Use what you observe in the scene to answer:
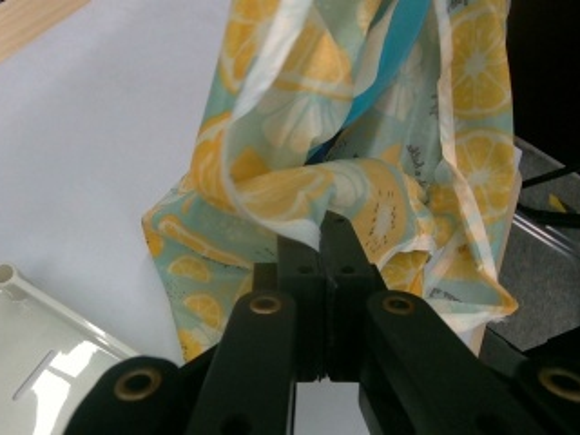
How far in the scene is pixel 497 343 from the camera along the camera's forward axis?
514 millimetres

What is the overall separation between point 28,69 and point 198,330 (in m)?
0.29

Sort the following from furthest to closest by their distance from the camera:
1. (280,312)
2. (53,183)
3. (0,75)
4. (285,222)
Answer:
(0,75)
(53,183)
(285,222)
(280,312)

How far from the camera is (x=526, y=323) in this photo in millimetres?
1260

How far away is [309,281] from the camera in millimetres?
82

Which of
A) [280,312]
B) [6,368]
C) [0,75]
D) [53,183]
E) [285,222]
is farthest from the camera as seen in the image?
[0,75]

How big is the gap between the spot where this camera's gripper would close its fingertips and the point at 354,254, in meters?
0.03

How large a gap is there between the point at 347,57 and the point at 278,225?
0.163 ft

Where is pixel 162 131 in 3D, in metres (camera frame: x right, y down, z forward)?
(-0.120, -0.081, 0.364)

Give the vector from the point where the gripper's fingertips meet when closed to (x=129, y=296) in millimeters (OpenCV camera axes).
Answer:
(-128, 53, 183)

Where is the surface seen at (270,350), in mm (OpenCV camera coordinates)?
(-3, 21, 60)

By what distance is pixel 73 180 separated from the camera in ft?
1.05

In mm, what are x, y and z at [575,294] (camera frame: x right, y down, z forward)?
(966, 261, 1368)

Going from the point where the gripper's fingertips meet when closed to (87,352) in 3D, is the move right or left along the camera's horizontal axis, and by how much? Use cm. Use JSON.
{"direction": "left", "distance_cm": 14.7}

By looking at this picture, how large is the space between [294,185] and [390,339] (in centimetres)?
5.8

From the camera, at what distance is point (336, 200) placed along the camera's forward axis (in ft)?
0.38

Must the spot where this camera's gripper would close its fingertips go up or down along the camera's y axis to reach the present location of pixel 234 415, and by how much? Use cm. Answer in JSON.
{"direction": "down", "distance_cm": 1.7}

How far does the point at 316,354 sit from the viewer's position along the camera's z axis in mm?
82

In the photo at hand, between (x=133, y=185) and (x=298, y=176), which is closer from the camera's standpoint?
(x=298, y=176)

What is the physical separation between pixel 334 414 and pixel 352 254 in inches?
10.45

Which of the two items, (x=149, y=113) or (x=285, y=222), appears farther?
(x=149, y=113)

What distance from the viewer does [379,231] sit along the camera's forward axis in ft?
0.42

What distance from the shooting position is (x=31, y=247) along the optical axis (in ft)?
0.95

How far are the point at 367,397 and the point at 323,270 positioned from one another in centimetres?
2.6

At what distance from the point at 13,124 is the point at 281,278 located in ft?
1.15

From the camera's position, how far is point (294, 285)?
0.268 feet

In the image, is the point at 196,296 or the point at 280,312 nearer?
the point at 280,312
